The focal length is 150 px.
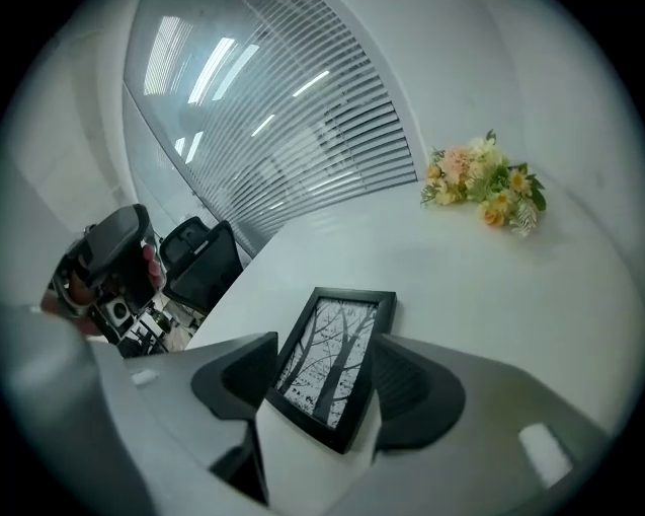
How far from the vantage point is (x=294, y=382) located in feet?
0.48

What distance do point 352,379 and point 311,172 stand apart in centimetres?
56.5

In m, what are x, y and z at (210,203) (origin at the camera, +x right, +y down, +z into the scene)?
(-0.770, -0.374, 0.876)

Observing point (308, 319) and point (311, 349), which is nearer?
point (311, 349)

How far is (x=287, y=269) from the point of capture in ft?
1.15

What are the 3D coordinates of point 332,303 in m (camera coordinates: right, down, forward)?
(0.014, 0.064, 0.208)

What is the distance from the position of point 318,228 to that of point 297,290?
0.723 feet

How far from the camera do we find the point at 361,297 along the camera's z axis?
18.6cm

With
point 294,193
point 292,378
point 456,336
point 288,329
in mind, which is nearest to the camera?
point 456,336

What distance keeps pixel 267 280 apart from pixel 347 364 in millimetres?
275

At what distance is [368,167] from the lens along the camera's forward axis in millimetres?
410

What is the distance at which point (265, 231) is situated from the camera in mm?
863

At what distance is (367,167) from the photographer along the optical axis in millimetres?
411

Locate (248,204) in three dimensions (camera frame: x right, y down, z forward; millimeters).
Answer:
(-394, -286, 745)

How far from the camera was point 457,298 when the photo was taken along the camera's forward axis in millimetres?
126

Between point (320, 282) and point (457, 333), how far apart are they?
20.0 centimetres

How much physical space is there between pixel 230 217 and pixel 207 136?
51.2 cm

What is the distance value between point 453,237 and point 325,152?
42.9 centimetres

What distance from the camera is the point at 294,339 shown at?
0.608 ft

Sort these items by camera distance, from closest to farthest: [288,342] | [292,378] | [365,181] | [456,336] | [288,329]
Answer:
1. [456,336]
2. [292,378]
3. [288,342]
4. [288,329]
5. [365,181]

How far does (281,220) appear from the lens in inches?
29.01

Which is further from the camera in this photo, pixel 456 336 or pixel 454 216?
pixel 454 216

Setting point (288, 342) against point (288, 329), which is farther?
point (288, 329)
